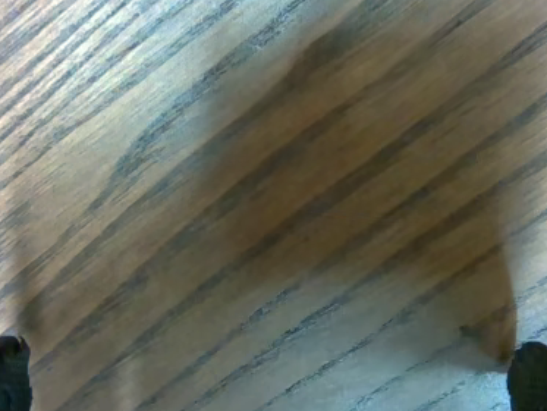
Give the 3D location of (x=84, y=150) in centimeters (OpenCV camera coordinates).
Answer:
(-3.7, -1.1, 9.4)

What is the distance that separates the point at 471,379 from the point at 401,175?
48mm

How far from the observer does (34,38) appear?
0.089 meters

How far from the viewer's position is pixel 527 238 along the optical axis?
3.61 inches

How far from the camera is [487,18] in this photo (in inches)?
3.20

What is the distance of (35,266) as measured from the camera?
0.334ft

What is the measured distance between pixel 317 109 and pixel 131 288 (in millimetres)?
54

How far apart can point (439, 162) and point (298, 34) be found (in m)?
0.035

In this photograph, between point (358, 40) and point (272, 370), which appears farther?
point (272, 370)

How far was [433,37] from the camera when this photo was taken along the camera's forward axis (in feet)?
0.272

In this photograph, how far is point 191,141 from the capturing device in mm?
92

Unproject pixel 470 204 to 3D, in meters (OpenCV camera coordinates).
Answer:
(0.038, 0.000, 0.091)

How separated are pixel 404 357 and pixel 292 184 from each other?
4.4 cm

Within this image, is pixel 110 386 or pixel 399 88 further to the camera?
pixel 110 386

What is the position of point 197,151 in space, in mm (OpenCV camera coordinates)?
(-15, -10, 92)

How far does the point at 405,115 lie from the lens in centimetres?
8.7

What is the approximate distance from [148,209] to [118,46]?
0.032 meters

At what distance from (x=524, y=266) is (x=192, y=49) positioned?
0.077m

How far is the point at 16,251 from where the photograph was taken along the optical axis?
101mm

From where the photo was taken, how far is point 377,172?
0.090 meters

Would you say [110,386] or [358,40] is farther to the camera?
[110,386]
